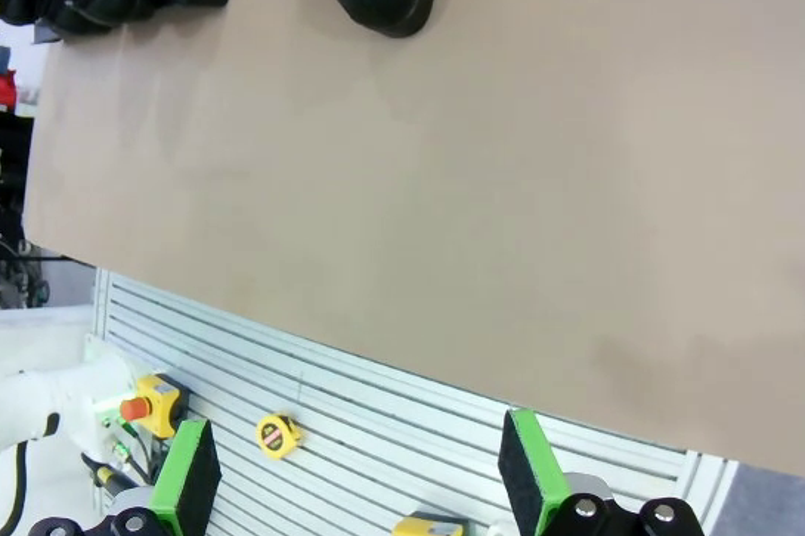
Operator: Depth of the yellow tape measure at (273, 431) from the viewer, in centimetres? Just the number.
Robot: 70.2
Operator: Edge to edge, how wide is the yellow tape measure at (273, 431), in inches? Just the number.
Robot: 2.4
